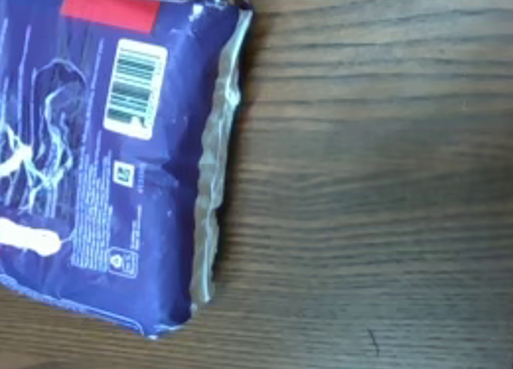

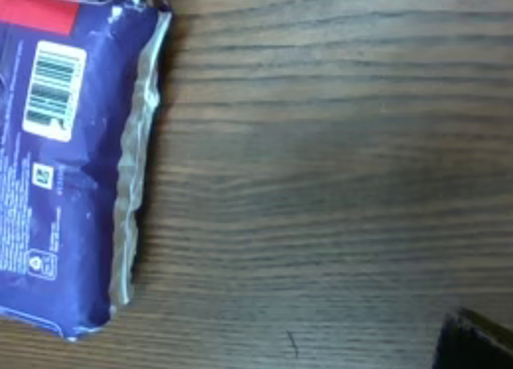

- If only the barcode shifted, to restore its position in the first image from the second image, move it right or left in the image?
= right
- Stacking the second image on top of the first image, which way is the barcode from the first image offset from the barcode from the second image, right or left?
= right
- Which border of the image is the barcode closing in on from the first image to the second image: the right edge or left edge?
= left edge
